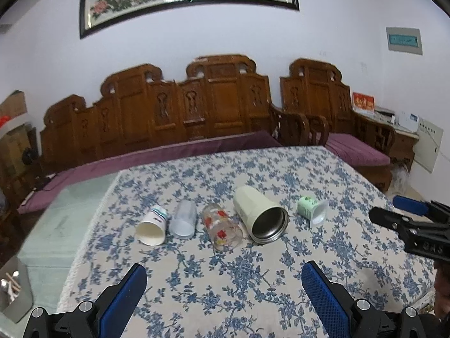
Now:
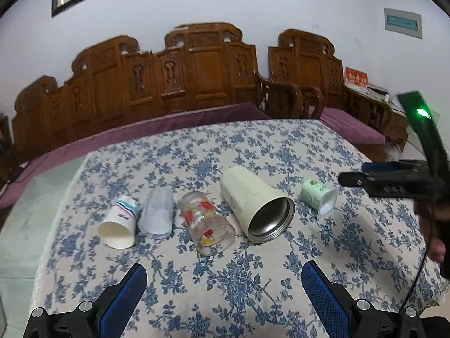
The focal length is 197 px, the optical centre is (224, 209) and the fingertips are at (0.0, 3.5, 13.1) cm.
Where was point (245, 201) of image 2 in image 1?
[249, 210]
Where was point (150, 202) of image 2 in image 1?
[178, 213]
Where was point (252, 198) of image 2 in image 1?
[254, 208]
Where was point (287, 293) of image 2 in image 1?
[281, 280]
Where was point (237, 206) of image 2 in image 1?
[244, 215]
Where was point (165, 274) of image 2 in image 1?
[187, 263]
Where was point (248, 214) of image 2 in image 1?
[251, 221]
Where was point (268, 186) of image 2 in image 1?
[271, 202]
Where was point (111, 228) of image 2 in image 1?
[147, 229]
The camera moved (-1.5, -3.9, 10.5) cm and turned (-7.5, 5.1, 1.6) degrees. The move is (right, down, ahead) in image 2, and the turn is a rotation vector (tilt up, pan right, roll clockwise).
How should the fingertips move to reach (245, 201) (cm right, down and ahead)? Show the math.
Match in image 1: (249, 210)
Lens distortion: small
Without the rotation = (249, 210) rotated by (7.5, -5.1, -1.6) degrees = (231, 184)
Parallax in y = 184 - 201 = -17 px
Pixels from centre = 184 - 209 = -25 px
Depth = (focal length · move down - pixels from centre · move ahead) / parallax = (197 · (-3.9) - (-25) · 10.5) / (-17) = (-768.3 - (-262.5)) / (-17) = -505.8 / (-17) = 29.8 cm
Right of the camera = (x - centre x) · depth / focal length = (245 - 224) · 29.8 / 197 = 3.2 cm
Down from the camera = (y - centre y) · depth / focal length = (201 - 209) · 29.8 / 197 = -1.2 cm
From the fingertips = (right, down, depth) - fingertips = (3.2, -1.2, 29.8) - (0.0, 3.5, 13.1) = (3.2, -4.7, 16.7) cm
Between the fingers? no
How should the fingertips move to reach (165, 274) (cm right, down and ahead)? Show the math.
Match in image 1: (187, 263)
Lens distortion: small
Without the rotation = (187, 263) rotated by (7.5, -5.1, -1.6) degrees = (171, 238)
Parallax in y = 238 - 274 = -36 px
Pixels from centre = 238 - 209 = 29 px
Depth = (focal length · move down - pixels from centre · move ahead) / parallax = (197 · (-3.9) - 29 · 10.5) / (-36) = (-768.3 - 304.5) / (-36) = -1072.8 / (-36) = 29.8 cm
Right of the camera ≈ -9.6 cm
Down from the camera ≈ 10.5 cm
From the fingertips = (right, down, depth) - fingertips = (-9.6, 10.5, 29.8) - (0.0, 3.5, 13.1) = (-9.6, 7.0, 16.7) cm
Between the fingers? no
